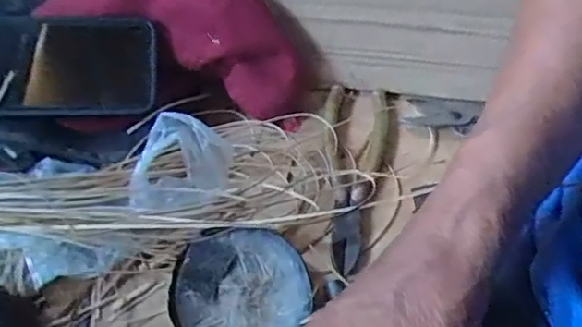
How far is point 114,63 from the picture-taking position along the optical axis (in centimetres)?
44.8

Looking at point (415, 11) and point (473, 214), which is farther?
point (415, 11)

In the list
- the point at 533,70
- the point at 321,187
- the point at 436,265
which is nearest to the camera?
the point at 436,265

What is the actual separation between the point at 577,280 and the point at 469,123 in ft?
0.74

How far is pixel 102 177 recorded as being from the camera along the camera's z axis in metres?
0.42

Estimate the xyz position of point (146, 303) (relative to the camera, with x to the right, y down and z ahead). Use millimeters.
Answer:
(-103, 100, 416)

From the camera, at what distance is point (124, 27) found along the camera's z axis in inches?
17.67

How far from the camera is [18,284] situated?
40.8 centimetres

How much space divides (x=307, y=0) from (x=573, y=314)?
0.31m

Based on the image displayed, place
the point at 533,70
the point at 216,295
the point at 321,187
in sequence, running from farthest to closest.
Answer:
the point at 321,187 → the point at 216,295 → the point at 533,70

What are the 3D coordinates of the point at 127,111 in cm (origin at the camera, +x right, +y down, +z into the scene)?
(-12.8, -4.1, 45.8)

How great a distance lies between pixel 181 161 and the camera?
40.9cm

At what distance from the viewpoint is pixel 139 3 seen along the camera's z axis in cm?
44.6

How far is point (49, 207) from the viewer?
416 millimetres

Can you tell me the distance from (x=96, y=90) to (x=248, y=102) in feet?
0.39

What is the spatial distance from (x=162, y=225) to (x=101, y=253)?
1.88 inches

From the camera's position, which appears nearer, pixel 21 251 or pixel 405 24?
pixel 21 251

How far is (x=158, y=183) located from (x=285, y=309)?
0.415 ft

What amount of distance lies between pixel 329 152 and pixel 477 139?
22.7cm

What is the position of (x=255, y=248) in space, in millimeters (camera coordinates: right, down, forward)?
(-25, 61, 417)

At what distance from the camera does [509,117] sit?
0.822ft

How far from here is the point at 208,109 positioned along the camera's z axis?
1.555 ft
